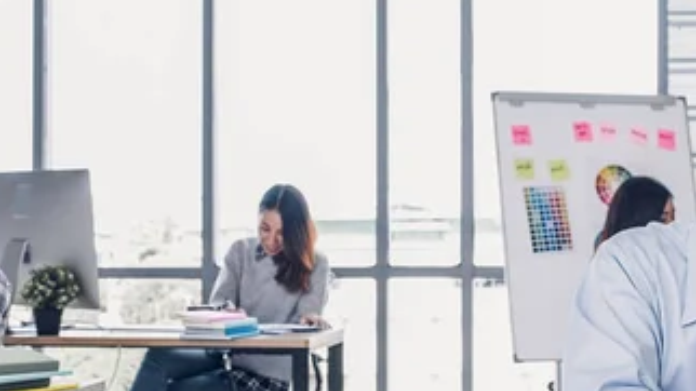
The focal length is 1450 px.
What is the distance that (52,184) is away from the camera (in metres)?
4.61

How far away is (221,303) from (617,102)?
4.99 ft

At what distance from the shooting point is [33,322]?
5.00m

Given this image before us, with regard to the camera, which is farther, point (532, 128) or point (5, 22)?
point (5, 22)

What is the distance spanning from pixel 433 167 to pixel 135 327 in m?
1.39

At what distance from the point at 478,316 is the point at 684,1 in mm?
1442

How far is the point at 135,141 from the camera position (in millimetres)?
5860

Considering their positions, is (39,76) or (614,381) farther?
(39,76)

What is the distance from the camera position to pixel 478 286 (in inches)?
219

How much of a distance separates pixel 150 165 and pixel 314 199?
27.0 inches

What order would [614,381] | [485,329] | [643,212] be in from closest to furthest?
1. [614,381]
2. [643,212]
3. [485,329]

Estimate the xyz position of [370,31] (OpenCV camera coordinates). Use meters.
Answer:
(0.09, -0.65, 5.69)

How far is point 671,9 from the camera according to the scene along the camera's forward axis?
543 cm

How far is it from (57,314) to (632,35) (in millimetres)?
2425

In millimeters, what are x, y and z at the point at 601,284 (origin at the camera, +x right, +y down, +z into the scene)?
(363, 127, 2051)

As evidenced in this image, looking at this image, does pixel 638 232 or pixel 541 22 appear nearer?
pixel 638 232

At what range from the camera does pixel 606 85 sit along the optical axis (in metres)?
5.57

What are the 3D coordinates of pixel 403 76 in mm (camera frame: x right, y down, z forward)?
(216, -466, 5664)

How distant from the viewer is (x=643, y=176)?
180 inches

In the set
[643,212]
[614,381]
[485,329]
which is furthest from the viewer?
[485,329]

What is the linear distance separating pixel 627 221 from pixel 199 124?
2094 millimetres

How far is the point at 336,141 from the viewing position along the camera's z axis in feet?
18.8

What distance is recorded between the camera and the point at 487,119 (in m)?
5.61
